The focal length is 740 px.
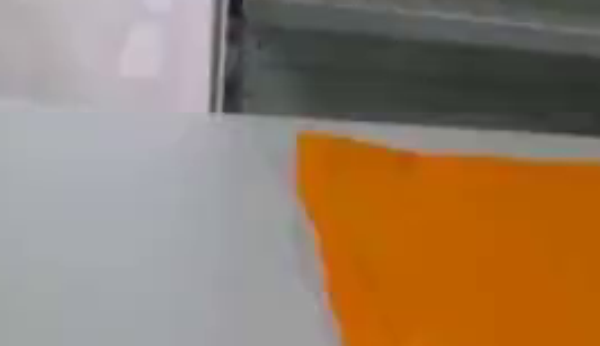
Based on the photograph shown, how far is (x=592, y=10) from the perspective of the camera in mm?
1216

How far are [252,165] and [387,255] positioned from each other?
10.7cm

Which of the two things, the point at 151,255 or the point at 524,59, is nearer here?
the point at 151,255

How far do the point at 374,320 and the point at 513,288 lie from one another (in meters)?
0.074

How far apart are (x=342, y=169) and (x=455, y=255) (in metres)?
0.094

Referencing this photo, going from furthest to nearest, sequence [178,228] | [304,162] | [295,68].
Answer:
[295,68], [304,162], [178,228]

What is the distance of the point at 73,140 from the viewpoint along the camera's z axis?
427 mm

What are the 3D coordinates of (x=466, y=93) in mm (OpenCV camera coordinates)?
(332, -158, 1455)

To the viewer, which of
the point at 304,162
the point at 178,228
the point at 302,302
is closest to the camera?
the point at 302,302

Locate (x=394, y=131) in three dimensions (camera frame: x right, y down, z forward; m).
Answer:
(0.064, -0.027, 0.491)

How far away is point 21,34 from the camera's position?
1.615 meters

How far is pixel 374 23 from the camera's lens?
3.403 feet

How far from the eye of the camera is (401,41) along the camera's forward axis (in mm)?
1395

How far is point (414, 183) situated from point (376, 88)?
1.034m

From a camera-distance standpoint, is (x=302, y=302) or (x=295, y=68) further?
(x=295, y=68)

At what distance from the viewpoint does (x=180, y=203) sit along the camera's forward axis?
377 mm

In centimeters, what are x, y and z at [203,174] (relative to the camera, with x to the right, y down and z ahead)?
(-5.0, 0.1, 40.7)

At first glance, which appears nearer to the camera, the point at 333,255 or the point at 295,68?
the point at 333,255

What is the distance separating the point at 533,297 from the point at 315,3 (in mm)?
758

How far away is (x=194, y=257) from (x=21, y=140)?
5.69 inches

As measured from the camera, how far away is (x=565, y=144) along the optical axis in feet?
1.647

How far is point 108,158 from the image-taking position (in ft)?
1.352

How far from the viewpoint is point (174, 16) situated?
5.248ft
